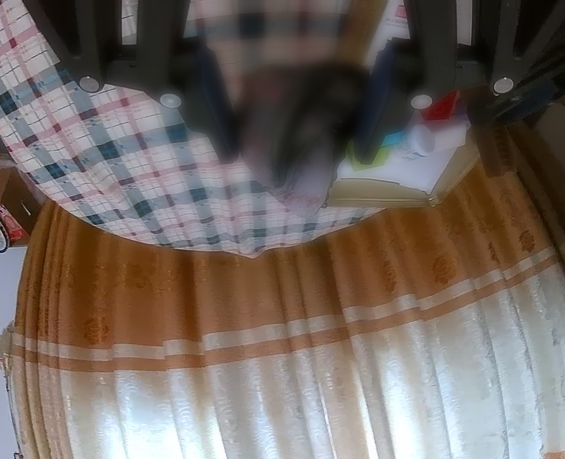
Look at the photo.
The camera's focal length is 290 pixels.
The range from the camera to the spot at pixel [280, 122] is ten centimetres.
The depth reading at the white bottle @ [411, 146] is twenty-six centimetres.
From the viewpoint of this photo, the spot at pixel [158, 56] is six centimetres away.
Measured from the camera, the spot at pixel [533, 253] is seventy centimetres away.
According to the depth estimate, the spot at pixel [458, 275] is sixty-five centimetres from the camera.
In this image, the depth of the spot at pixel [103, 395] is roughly fifty-four centimetres.
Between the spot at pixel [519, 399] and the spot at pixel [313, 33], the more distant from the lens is the spot at pixel [519, 399].
